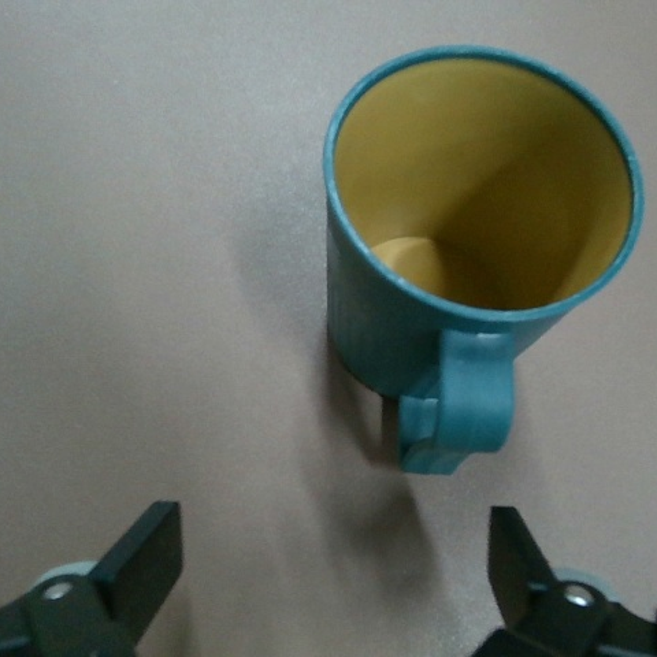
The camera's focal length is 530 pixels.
Question: In a depth visualization where nearer surfaces are drawn brighter, which would appear darker, the handle or the cup?
Answer: the cup

Question: Pulled directly away from the camera, would the cup lead the way ahead of the handle?
Answer: yes

Question: From the camera's view, which side of the cup, left or right, is nearer to the gripper?
Answer: left

